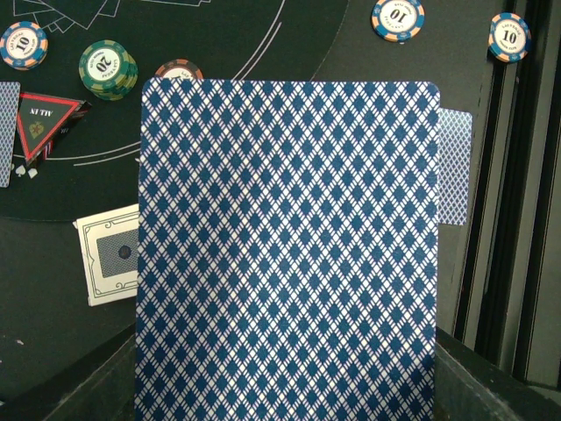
The depth of pixel x=11, y=42 is 0.284 meters.
The range offset of pixel x=69, y=124 beyond pixel x=299, y=122 is 0.207 meters.
Measured point to point, pixel x=11, y=42 and pixel x=450, y=314 are 0.412 meters apart.
Judging by eye, pixel x=261, y=116 is 0.067 meters from the camera.
The camera is separated from pixel x=450, y=314 by 0.248 meters.
Pixel x=62, y=89 has a depth from the camera of 0.282 meters.
From the lens, pixel x=31, y=157 is about 0.266 meters away.
